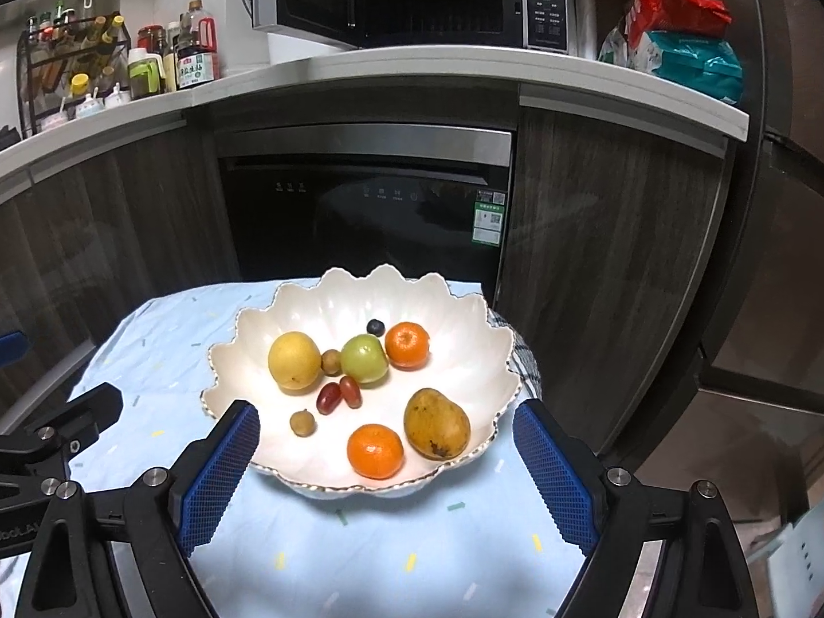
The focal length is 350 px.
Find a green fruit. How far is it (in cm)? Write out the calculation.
Position in the image: (363, 353)
Edges: (355, 336), (370, 382)
Apparent size = √((370 − 355)² + (382 − 336)²) = 48 px
True size ≈ 4.6 cm
Depth = focal length × true size / apparent size = 350 × 4.6 / 48 = 33.5 cm
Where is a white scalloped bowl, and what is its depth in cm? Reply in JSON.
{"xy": [471, 350], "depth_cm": 35.2}
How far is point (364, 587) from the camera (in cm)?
19.1
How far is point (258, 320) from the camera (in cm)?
37.0
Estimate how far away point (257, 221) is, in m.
0.707
